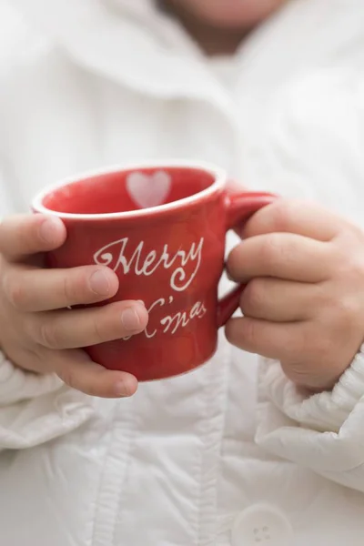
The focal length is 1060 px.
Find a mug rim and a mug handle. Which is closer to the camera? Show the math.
Mug rim: pixel (138, 212), depth ~ 34.1 cm
Mug handle: pixel (234, 220), depth ~ 38.2 cm
Comparison: 34.1 < 38.2
Closer: mug rim
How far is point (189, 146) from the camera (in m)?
0.53
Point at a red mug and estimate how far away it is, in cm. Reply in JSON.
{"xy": [156, 255], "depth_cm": 34.6}
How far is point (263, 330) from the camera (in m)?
0.38
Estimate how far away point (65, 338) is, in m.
0.36
